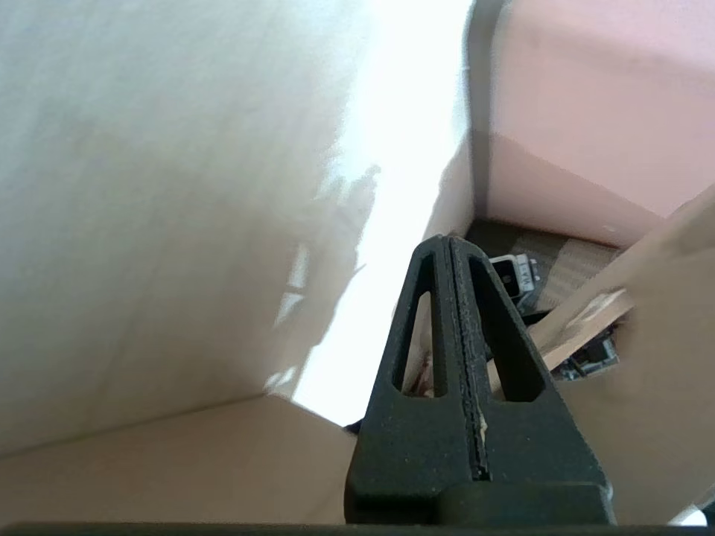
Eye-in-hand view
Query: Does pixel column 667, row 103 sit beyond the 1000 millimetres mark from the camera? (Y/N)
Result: N
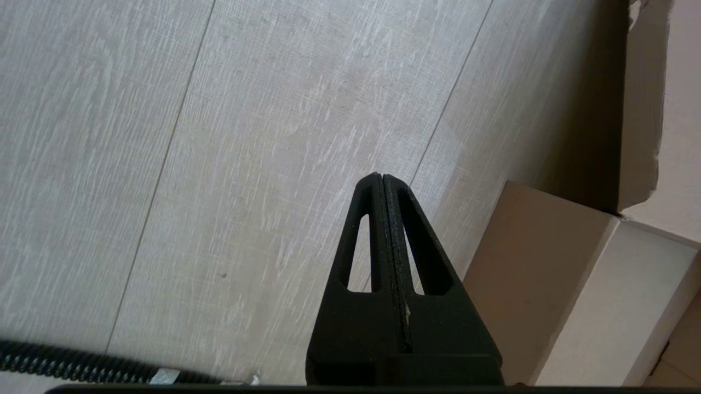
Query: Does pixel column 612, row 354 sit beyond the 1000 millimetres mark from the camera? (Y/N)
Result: N
